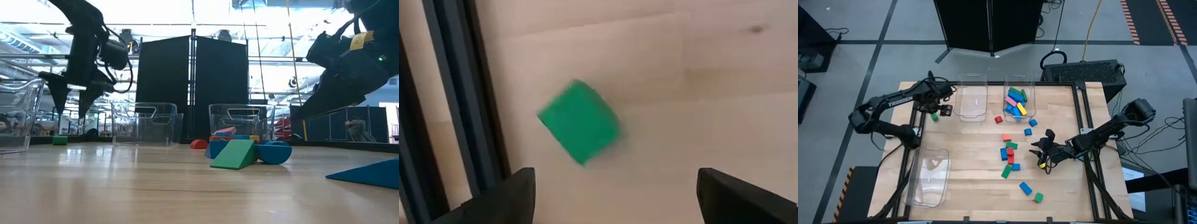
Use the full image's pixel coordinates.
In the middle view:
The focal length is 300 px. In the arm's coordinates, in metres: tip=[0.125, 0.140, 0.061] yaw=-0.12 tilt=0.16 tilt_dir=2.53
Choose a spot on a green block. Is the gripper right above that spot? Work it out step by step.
Green block: pixel (580, 121)
Where the gripper would land: (621, 132)
Gap right in the image ≈ -0.022 m
Gap up in the image ≈ 0.010 m
Image right, in the arm's axes = (cos(yaw), sin(yaw)) = (cos(-0.12), sin(-0.12)) = (0.993, -0.120)
Image up, in the arm's axes = (-sin(yaw), cos(yaw)) = (0.120, 0.993)
Move = gap right * image right + gap up * image up = -0.022 * (0.993, -0.120) + 0.010 * (0.120, 0.993) = (-0.021, 0.013) m
Goal = tip + move = (0.125, 0.140) + (-0.021, 0.013) = (0.104, 0.153) m
Length of the move = sqrt((-0.021)^2 + 0.013^2) = 0.025 m
Lined up (within 0.02 m)? 0.025 >= 0.02, so no
